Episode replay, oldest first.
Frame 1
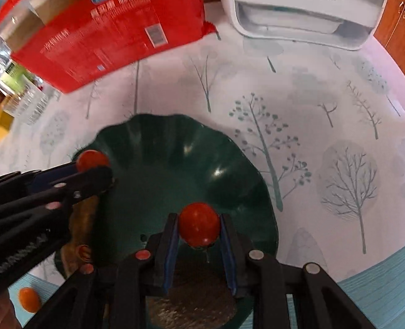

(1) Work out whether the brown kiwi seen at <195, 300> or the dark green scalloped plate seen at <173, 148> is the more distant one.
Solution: The dark green scalloped plate.
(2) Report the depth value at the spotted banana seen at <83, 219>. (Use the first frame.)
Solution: ~15.7cm.
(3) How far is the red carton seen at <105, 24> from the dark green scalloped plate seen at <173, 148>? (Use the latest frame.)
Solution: ~18.6cm.
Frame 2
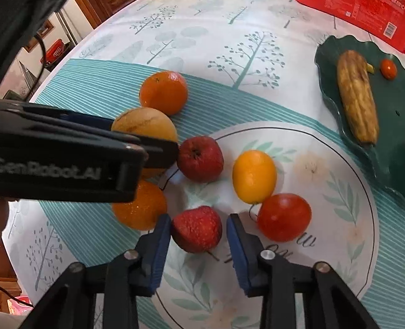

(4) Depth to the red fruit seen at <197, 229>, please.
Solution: ~10.5cm.
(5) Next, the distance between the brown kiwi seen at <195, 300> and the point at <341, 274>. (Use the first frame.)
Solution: ~15.0cm.
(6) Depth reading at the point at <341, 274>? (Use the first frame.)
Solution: ~12.8cm.
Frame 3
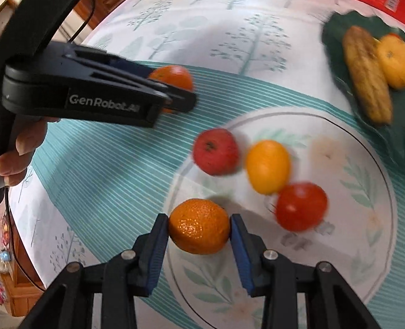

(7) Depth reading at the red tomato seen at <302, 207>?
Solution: ~9.7cm.
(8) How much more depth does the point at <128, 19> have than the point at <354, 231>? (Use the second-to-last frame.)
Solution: ~20.9cm.
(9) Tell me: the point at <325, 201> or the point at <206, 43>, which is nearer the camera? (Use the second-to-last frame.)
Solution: The point at <325, 201>.
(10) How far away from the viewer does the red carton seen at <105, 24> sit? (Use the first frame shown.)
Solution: ~16.5cm.
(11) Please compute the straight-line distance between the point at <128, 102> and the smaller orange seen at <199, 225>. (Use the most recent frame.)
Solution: ~7.6cm.
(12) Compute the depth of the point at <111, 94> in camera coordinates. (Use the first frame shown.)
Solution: ~24.0cm.
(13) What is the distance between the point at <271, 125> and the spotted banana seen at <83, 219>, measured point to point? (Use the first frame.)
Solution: ~21.6cm.
